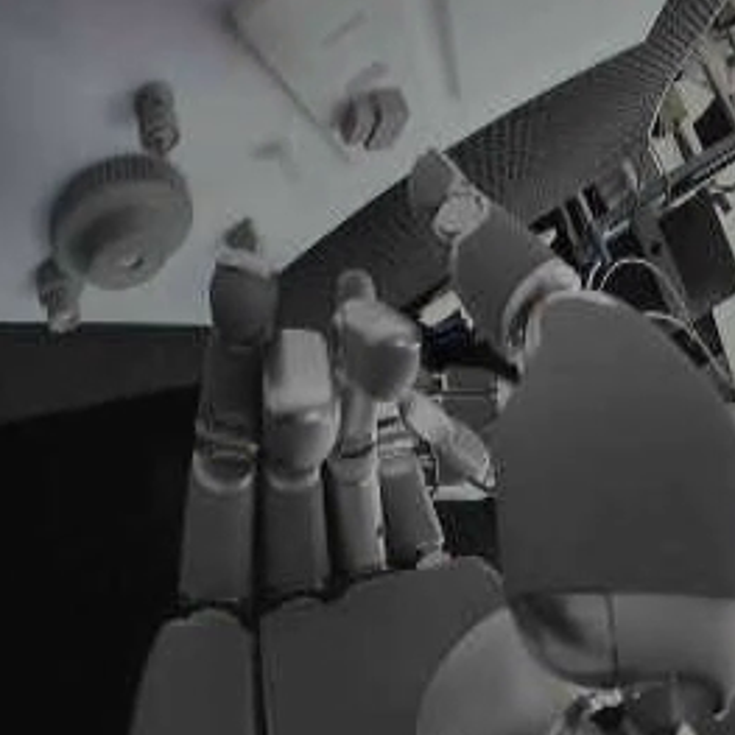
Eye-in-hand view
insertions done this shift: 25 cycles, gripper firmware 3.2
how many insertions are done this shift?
25 cycles
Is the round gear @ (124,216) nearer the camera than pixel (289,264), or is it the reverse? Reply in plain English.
Between pixel (289,264) and the round gear @ (124,216), the nearer to the camera turns out to be the round gear @ (124,216).
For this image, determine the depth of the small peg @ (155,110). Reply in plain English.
The small peg @ (155,110) appears at a camera distance of 10.0 centimetres.
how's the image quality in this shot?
It's dim, nearly colourless and fairly blurry.
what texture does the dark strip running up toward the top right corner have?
It has a fine, repeating mesh or grid-like texture.
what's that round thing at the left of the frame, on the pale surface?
It looks like a gear with a ridged rim.
